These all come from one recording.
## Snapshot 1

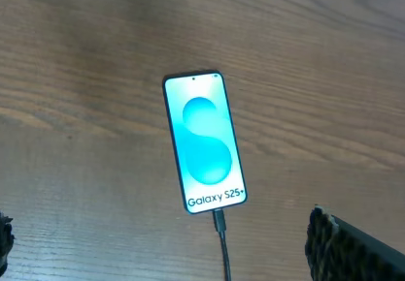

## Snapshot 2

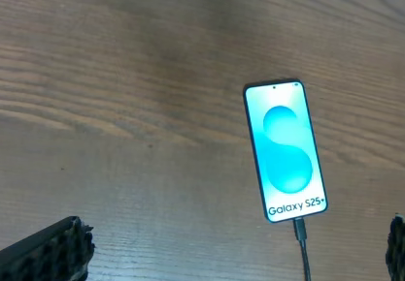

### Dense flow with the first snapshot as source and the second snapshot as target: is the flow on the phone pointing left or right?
right

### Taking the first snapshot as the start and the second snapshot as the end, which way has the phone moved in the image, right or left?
right

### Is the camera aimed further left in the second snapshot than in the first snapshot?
yes

